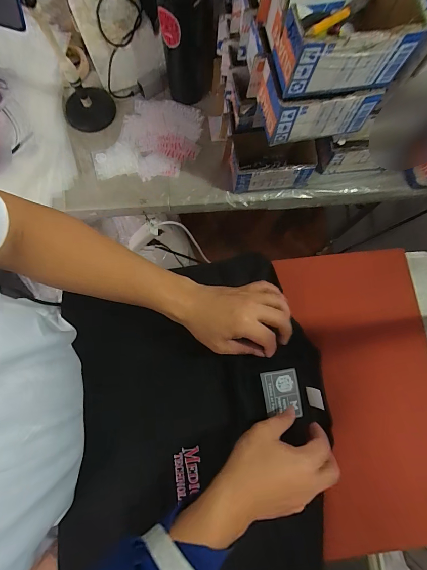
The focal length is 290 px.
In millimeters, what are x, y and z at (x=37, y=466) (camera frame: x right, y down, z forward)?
(-158, 163, 260)

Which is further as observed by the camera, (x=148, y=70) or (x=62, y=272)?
(x=148, y=70)

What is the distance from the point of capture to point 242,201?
0.618 meters

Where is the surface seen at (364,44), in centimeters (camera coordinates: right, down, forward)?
(16.8, -26.8, 32.2)

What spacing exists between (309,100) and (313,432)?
1.404 ft

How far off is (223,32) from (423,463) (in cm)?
78.5

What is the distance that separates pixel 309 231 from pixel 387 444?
3.755 feet

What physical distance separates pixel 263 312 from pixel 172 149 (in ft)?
1.538

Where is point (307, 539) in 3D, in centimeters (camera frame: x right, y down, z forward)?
(12.4, 33.6, 38.1)

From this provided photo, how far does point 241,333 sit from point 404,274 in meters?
0.297

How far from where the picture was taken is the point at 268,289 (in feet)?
1.253

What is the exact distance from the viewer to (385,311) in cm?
44.6

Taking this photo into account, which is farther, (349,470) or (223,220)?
(223,220)

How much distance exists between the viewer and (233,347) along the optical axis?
1.188 ft

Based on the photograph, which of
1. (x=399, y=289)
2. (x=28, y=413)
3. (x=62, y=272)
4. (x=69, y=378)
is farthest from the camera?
(x=399, y=289)

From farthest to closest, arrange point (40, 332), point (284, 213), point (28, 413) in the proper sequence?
point (284, 213), point (40, 332), point (28, 413)

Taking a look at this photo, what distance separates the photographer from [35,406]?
0.889 ft

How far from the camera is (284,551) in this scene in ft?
1.251

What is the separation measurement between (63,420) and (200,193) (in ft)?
1.567

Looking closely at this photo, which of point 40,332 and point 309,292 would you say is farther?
point 309,292

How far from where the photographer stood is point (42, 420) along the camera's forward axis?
0.280m

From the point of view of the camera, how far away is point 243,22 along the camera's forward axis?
43.8 centimetres

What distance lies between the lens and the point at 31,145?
0.638 m
